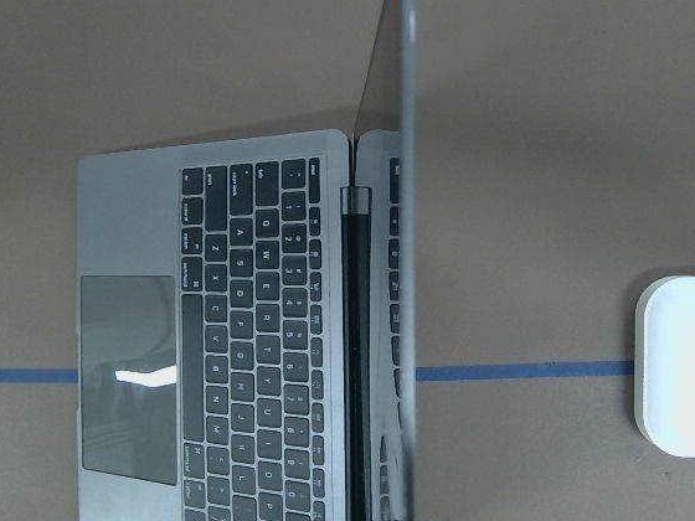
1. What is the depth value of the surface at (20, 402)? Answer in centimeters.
approximately 41.6 cm
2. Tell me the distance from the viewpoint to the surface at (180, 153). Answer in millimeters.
approximately 399 mm
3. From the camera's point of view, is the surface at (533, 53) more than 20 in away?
nope
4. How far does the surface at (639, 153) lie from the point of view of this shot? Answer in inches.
approximately 15.1 in
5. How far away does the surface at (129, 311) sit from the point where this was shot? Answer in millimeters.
approximately 403 mm
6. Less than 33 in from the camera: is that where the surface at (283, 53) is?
yep
